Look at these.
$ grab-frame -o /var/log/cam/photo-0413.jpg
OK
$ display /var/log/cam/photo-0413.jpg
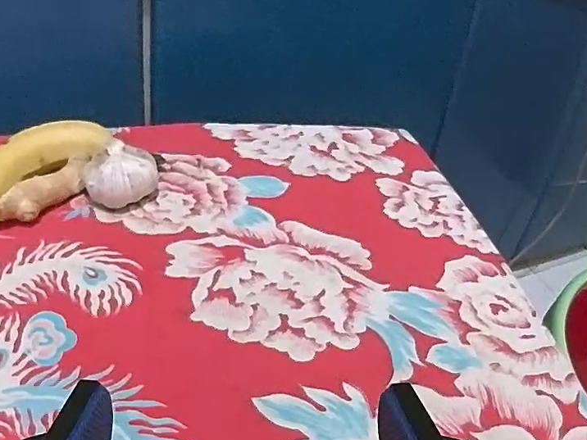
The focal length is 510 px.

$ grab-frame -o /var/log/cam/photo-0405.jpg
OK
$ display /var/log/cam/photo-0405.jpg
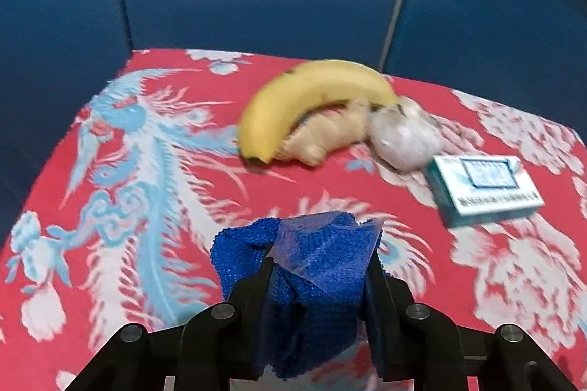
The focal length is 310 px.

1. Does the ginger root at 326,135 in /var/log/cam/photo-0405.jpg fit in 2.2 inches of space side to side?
Yes.
